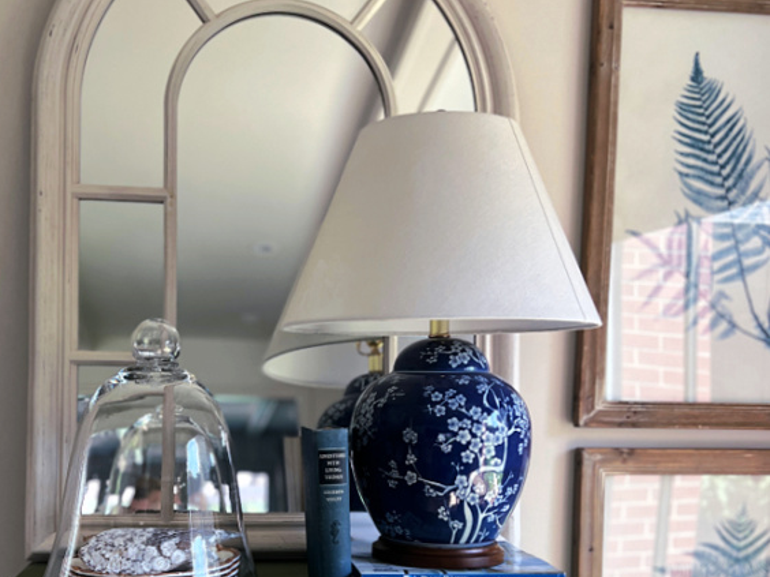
The width across the table lamp works out to 0.39 metres.
The longest side of the table lamp is approximately 0.55 metres.
The navy blue book near x=493, y=574 has a depth from the camera of 1.30 metres.
